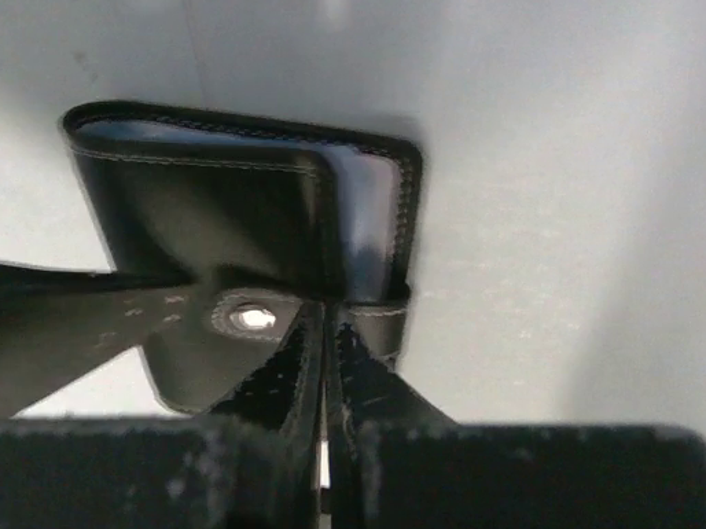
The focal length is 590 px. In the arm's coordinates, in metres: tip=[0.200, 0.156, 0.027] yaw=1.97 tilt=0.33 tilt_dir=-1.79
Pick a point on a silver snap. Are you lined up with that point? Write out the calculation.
Silver snap: at (250, 316)
Where the gripper would land: (333, 292)
Error right in the picture ≈ -0.023 m
Error up in the picture ≈ -0.013 m
Picture right, in the arm's axes = (cos(yaw), sin(yaw)) = (cos(1.97), sin(1.97)) = (-0.389, 0.921)
Picture up, in the arm's axes = (-sin(yaw), cos(yaw)) = (-0.921, -0.389)
Move = error right · picture right + error up · picture up = -0.023 · (-0.389, 0.921) + (-0.013) · (-0.921, -0.389) = (0.021, -0.016) m
Target = tip + move = (0.200, 0.156) + (0.021, -0.016) = (0.221, 0.140) m
Length of the move = √(0.021² + (-0.016)²) = 0.026 m
Lined up (within 0.02 m)? 0.026 ≥ 0.02, so no
